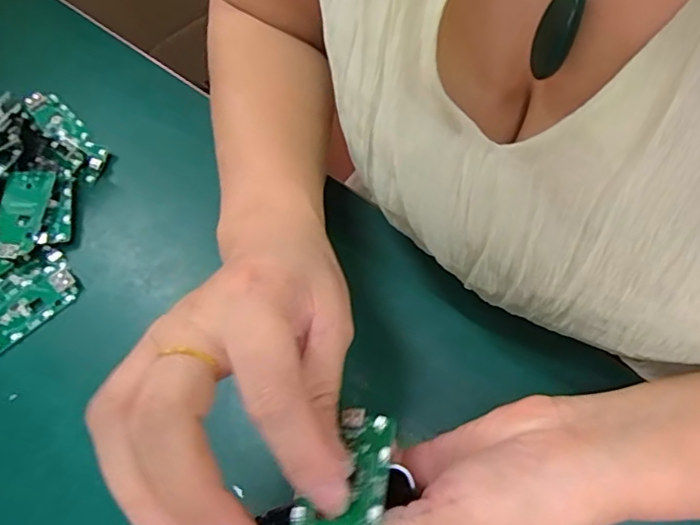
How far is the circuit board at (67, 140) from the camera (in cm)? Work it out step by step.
Edge pixels: (30, 94), (102, 173)
Actual span ≈ 8.0 cm
Span in pixels = sqrt((102 - 30)^2 + (173 - 94)^2) = 107 px
Focal length ≈ 530 px
Depth = focal length * actual span / span in pixels = 530 * 8.0 / 107 = 39.6 cm
